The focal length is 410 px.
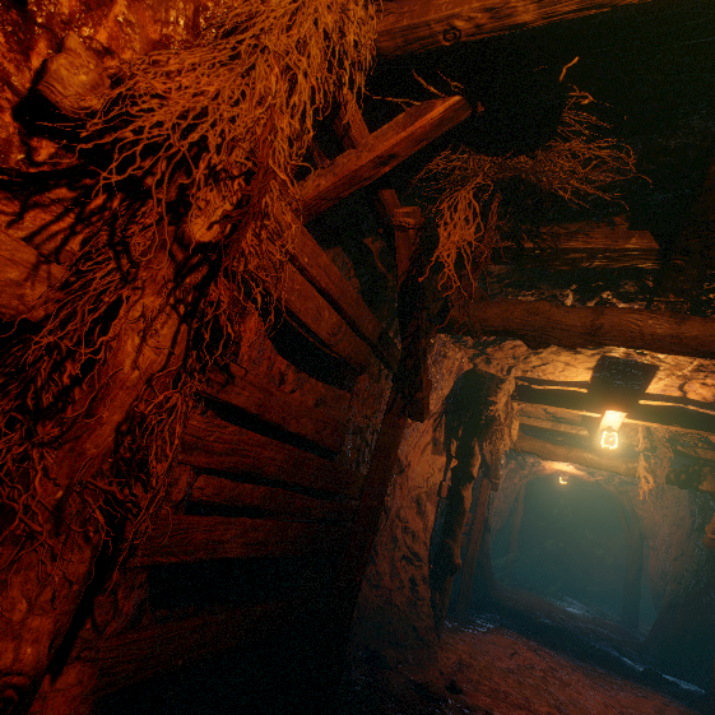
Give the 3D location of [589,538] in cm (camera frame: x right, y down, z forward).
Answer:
(1110, 866, 1915)

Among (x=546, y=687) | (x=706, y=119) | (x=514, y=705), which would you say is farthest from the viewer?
(x=546, y=687)

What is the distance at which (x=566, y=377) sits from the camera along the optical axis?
6641 mm

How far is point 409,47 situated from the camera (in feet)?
6.93

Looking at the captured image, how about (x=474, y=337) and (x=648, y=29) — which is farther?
(x=474, y=337)

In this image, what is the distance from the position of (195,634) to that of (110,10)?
282 cm

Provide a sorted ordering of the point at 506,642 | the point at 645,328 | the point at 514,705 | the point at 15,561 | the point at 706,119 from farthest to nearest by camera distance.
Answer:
1. the point at 506,642
2. the point at 514,705
3. the point at 645,328
4. the point at 706,119
5. the point at 15,561

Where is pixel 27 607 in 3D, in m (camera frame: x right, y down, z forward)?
(-0.92, 0.70, 1.16)

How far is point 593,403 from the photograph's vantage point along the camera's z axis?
6689 millimetres

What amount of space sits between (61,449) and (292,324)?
6.95ft

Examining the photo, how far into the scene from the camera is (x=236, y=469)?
2.34 m

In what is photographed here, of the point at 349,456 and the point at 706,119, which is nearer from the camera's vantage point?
the point at 706,119

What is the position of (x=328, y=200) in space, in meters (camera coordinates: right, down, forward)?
(-0.18, -0.99, 2.60)

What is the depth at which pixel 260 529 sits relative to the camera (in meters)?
2.59

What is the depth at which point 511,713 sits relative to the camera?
434cm

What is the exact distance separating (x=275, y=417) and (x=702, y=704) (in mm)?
9735

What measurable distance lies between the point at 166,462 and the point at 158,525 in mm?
691

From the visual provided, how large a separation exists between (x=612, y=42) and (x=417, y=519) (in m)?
5.90

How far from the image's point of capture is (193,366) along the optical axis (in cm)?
154

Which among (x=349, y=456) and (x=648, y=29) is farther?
(x=349, y=456)

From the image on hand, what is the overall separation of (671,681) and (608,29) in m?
11.3

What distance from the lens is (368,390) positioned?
4.27 m

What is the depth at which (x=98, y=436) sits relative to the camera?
1.28 meters
